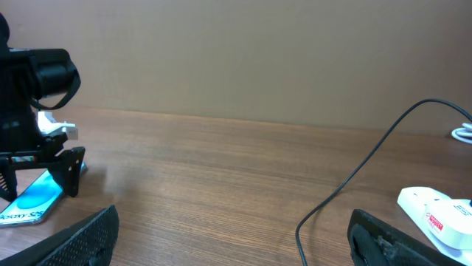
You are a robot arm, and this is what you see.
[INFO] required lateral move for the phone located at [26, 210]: Left
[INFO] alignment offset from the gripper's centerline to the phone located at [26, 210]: Left 31 cm, down 18 cm
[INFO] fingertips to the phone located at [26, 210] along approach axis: 20 cm
